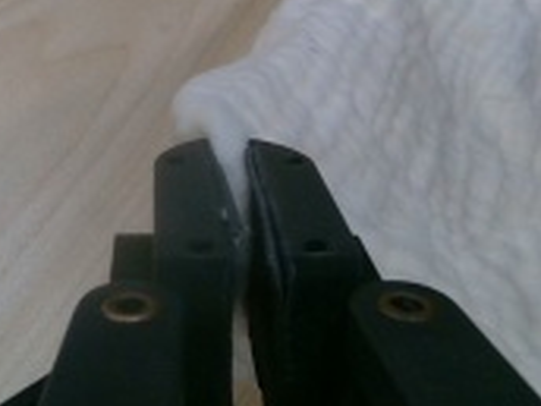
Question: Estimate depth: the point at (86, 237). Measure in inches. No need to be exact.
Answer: 6

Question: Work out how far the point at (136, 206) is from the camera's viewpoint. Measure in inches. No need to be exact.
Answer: 6

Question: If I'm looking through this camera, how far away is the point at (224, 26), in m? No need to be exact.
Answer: 0.20

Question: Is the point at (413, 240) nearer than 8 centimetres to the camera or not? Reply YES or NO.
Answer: NO.

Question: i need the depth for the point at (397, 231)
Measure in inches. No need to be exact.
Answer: 7

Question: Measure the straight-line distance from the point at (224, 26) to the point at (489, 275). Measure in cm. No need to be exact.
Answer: 10

